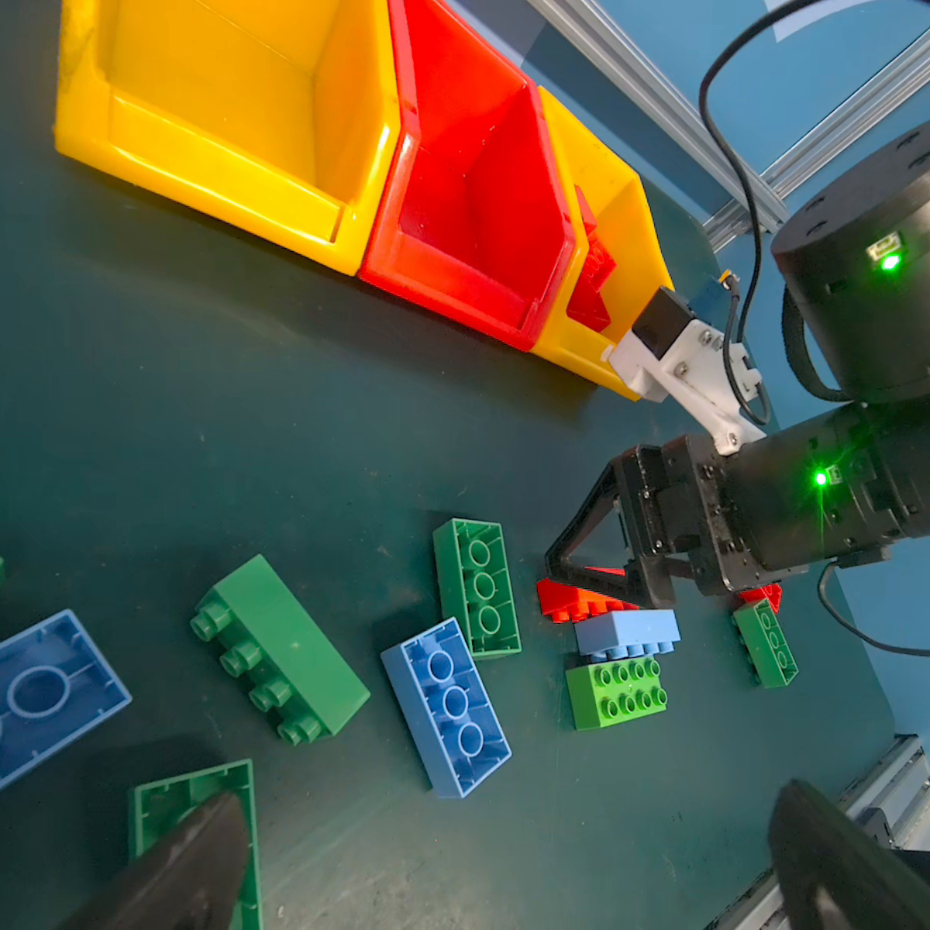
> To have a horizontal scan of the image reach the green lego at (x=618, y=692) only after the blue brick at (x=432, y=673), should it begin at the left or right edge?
Left
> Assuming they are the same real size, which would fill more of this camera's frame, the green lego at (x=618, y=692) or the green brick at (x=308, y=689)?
The green brick
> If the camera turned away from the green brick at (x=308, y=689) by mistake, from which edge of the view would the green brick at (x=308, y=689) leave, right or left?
Left
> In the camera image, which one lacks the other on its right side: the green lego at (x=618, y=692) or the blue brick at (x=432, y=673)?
The green lego
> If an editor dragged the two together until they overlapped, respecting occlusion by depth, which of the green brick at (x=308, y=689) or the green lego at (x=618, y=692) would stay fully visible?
The green brick
